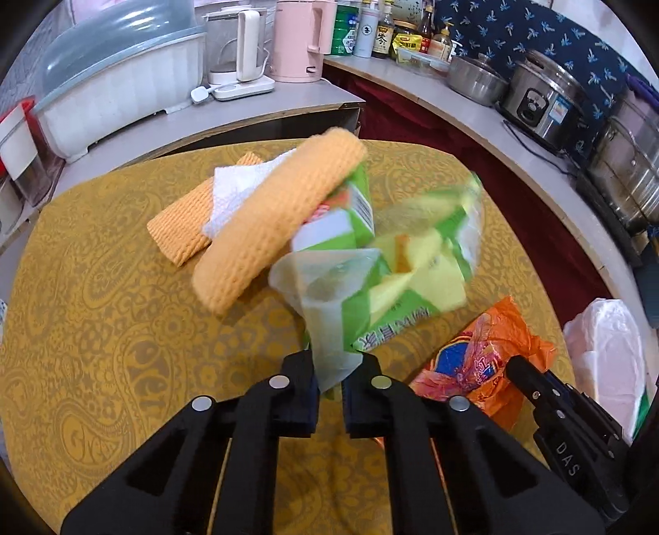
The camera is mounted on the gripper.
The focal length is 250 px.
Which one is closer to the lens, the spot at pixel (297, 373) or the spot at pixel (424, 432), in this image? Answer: the spot at pixel (424, 432)
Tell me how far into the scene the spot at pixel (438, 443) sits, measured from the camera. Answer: ~60 millimetres
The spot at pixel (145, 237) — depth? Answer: ~189 millimetres
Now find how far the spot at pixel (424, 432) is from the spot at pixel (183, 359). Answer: ~151 millimetres
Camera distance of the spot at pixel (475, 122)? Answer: ~393 millimetres
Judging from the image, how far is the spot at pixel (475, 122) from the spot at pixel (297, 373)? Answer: ~550 millimetres
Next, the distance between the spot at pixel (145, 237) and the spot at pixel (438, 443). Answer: ~257 millimetres
